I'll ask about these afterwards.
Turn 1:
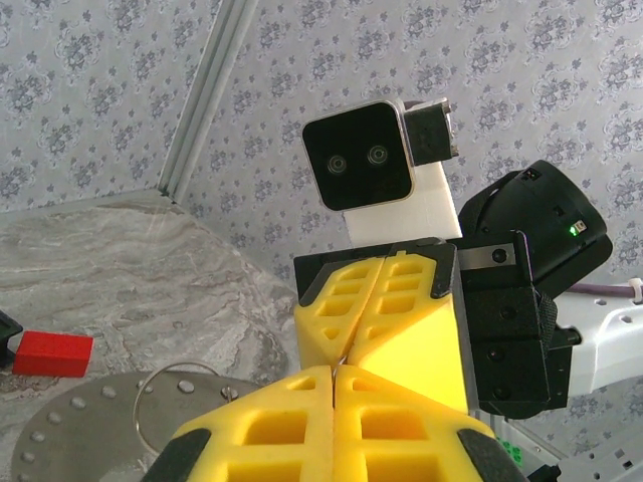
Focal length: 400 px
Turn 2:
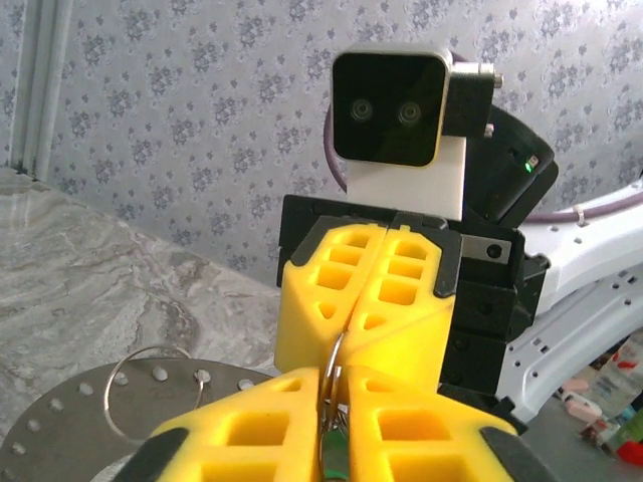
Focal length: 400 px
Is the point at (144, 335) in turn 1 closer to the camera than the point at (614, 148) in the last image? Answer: yep
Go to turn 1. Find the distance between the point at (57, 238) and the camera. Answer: 0.543 m
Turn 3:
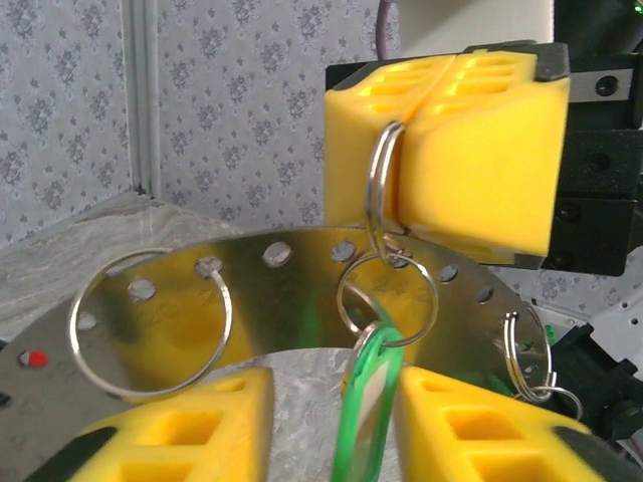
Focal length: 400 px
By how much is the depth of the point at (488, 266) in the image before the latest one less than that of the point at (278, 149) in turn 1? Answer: 0.592 m
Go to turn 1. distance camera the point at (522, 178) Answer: 0.230 m
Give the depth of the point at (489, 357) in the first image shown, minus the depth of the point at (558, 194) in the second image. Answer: -0.490 m
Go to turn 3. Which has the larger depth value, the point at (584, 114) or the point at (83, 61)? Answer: the point at (83, 61)
